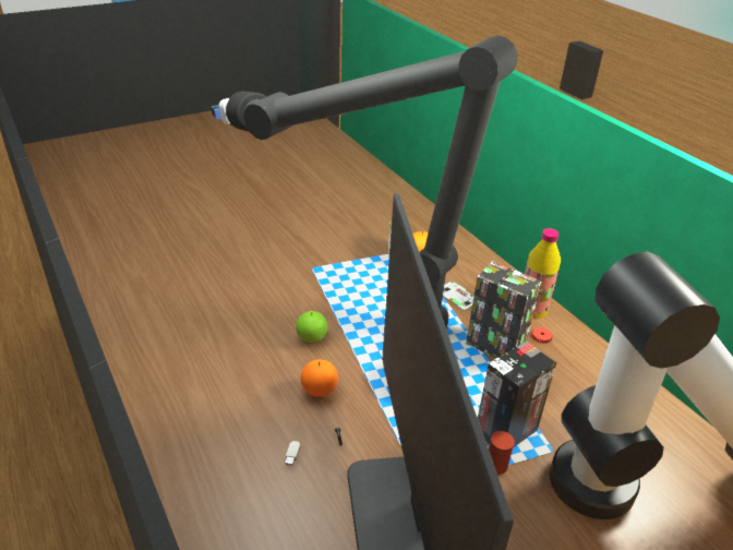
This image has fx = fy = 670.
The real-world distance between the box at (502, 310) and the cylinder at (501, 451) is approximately 281 mm.
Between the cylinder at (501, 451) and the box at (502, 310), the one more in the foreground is the cylinder.
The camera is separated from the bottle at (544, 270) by 1324 mm.
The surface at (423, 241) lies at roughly 1504 mm from the camera.
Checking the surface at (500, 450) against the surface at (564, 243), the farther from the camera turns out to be the surface at (564, 243).
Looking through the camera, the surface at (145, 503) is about 625 mm away.
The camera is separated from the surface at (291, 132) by 2082 mm.
